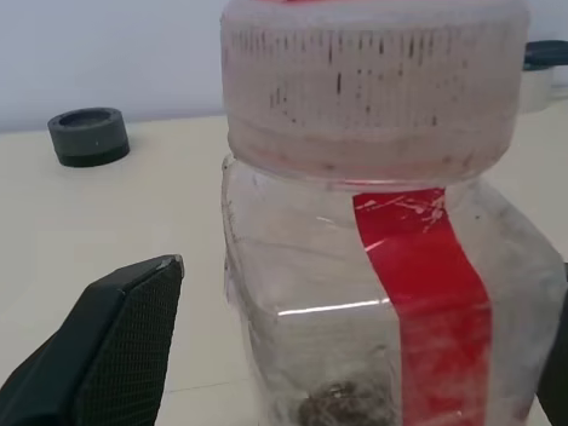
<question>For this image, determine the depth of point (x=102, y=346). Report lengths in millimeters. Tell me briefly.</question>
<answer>The depth of point (x=102, y=346) is 65mm.</answer>
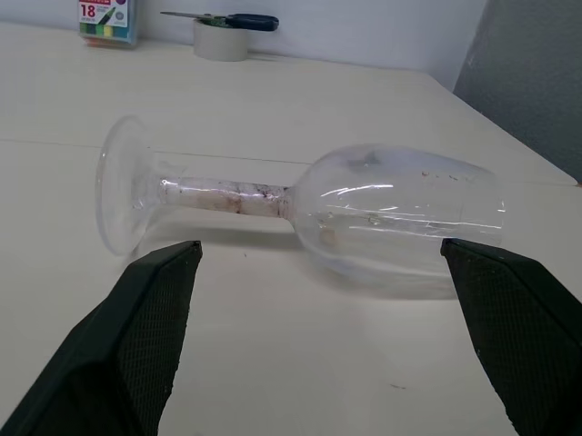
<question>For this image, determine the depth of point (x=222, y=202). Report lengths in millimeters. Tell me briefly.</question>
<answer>The depth of point (x=222, y=202) is 192mm.</answer>
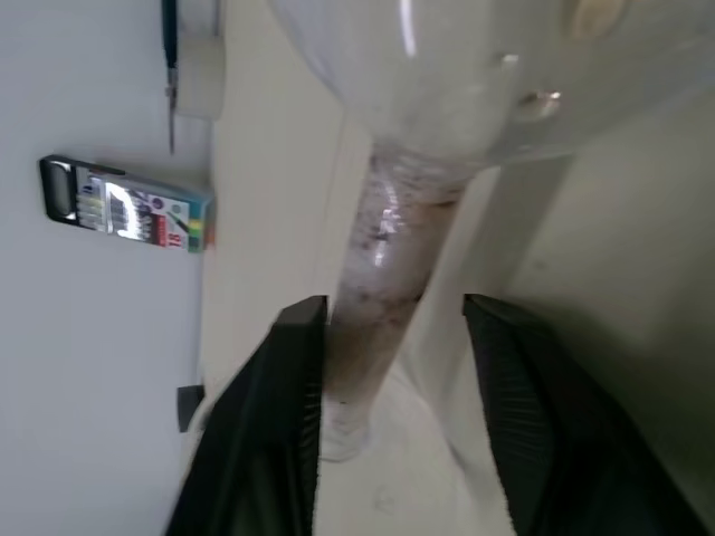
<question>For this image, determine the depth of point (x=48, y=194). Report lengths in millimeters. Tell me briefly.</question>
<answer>The depth of point (x=48, y=194) is 526mm.</answer>
